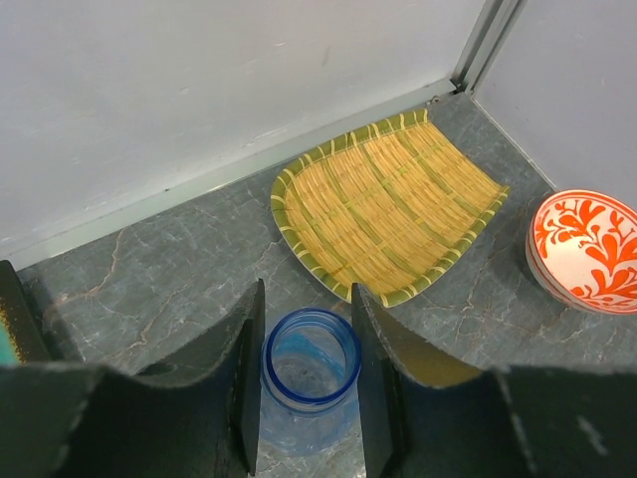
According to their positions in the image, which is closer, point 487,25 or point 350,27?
point 350,27

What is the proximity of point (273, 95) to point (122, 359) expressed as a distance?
274 millimetres

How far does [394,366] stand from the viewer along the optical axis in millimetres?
75

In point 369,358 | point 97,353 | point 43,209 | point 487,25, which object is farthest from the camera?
point 487,25

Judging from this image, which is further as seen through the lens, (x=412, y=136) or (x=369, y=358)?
(x=412, y=136)

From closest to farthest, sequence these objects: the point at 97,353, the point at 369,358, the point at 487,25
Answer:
the point at 369,358 → the point at 97,353 → the point at 487,25

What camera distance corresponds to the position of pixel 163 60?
0.955ft

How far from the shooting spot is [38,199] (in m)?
0.334

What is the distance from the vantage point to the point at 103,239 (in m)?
0.362

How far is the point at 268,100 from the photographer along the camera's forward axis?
1.249 feet

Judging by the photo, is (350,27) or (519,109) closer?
(350,27)

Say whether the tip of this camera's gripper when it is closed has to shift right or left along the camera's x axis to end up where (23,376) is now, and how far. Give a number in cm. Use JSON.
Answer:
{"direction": "left", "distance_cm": 2.4}

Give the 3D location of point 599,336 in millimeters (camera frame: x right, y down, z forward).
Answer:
(260, 88, 353)

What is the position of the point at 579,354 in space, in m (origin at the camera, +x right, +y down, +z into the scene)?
(0.236, 0.102, 0.345)

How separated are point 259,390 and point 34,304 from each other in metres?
0.314

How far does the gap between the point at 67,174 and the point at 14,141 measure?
0.050 metres

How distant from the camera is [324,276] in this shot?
1.067 ft

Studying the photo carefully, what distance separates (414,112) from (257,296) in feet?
1.128

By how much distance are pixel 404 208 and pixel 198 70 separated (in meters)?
0.224

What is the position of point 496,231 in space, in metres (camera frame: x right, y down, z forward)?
(0.183, -0.008, 0.395)

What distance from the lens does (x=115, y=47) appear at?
0.870 feet

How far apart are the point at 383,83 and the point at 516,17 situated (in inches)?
6.18

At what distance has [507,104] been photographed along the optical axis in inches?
19.10

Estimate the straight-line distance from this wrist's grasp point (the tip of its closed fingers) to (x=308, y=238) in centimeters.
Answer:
20.6

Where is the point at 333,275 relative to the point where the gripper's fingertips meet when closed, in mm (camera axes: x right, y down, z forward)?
(17, 10, 186)

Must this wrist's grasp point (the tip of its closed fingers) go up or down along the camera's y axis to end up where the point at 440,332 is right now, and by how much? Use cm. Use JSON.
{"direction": "down", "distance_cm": 6.1}

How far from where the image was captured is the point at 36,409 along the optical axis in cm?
3.2
